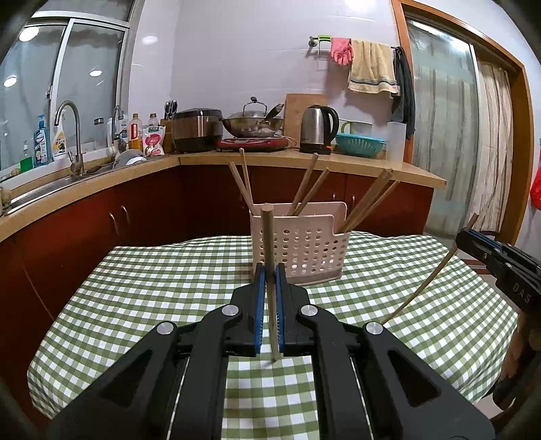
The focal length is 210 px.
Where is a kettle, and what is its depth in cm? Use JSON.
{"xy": [318, 135], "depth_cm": 85.9}
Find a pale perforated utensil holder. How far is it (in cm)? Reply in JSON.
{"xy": [308, 248], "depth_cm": 35.3}
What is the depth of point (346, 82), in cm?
100.8
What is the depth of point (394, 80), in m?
0.83
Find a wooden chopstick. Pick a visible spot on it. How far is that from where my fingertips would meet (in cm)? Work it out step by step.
Where the fingertips would meet: at (270, 272), depth: about 13.1 cm
Wooden chopstick: at (301, 190), depth: about 30.9 cm
Ahead = object depth - fingertip depth = 30.9 - 13.1 = 17.8 cm
Right of the fingertips: about 4.7 cm
Down from the fingertips: about -7.8 cm
Distance = sqrt(ahead^2 + right^2 + down^2) = sqrt(17.8^2 + 4.7^2 + (-7.8)^2) = 20.0 cm
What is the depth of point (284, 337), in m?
0.06
